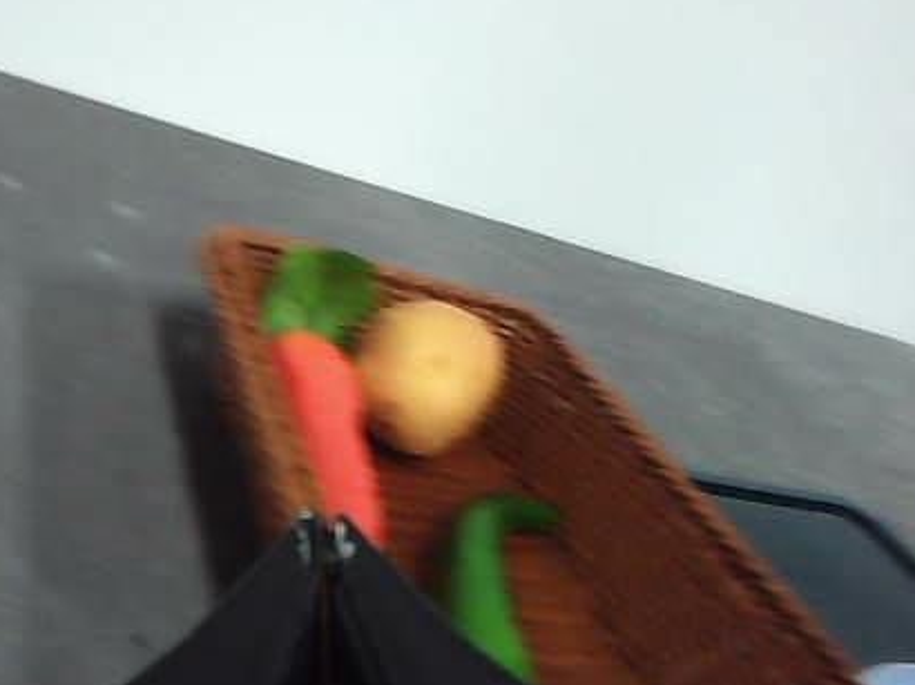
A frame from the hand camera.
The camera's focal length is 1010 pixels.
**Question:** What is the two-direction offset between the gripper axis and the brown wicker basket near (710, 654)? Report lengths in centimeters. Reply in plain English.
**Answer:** Aligning the claw with the brown wicker basket near (710, 654) in the gripper's frame takes 13.6cm to the right and 15.6cm down.

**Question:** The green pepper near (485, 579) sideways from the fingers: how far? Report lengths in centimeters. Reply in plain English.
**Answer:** Measured left/right from the fingertips, the green pepper near (485, 579) sits 5.2cm to the right.

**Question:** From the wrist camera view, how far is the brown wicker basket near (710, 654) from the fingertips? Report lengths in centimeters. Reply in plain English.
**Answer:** The Euclidean distance from the gripper fingertips to the brown wicker basket near (710, 654) is 27.6cm.

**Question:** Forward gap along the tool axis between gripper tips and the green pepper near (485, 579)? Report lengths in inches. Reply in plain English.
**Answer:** The forward offset of the green pepper near (485, 579) from the gripper's fingertips along the tool axis is 6.6in.

